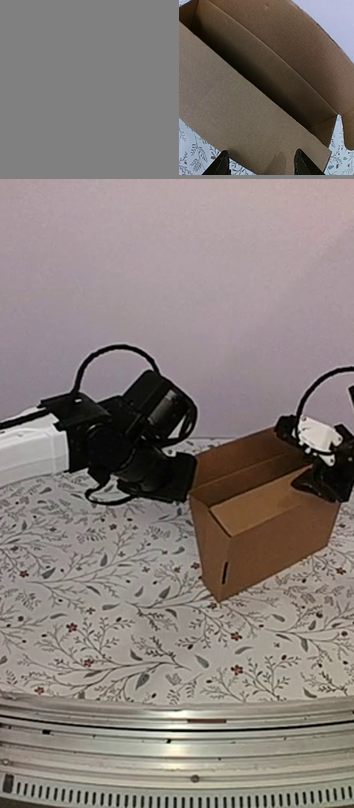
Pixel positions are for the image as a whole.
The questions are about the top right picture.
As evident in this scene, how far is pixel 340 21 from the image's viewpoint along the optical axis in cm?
37.1

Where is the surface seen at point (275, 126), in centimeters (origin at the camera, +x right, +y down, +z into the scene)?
(0.7, 3.3, 11.1)

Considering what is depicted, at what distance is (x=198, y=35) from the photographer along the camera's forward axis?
0.589 feet

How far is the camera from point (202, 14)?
0.506 ft

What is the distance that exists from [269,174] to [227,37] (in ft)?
0.53

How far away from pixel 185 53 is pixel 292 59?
0.11 metres

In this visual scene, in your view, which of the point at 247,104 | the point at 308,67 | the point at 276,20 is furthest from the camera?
the point at 308,67

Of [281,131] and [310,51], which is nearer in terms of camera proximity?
[281,131]

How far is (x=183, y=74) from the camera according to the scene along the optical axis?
9.4cm

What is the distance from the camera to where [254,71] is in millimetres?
182

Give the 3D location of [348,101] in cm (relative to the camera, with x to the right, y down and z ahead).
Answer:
(10.8, 1.9, 15.6)

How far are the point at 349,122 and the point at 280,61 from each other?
0.13 m

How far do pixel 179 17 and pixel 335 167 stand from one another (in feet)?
1.75

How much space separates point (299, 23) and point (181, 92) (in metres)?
0.12

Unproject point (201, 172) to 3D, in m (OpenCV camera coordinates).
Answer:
(-0.130, 0.175, 0.217)

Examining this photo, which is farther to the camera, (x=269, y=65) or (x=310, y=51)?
(x=269, y=65)

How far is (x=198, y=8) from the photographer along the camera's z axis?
0.488 feet

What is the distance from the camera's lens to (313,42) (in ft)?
0.42

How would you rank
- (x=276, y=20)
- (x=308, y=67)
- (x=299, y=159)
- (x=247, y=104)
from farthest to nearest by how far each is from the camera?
1. (x=308, y=67)
2. (x=276, y=20)
3. (x=247, y=104)
4. (x=299, y=159)

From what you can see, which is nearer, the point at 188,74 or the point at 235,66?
the point at 188,74

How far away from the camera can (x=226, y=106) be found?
3.98 inches

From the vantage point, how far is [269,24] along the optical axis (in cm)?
13.3

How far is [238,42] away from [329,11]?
1.307 feet
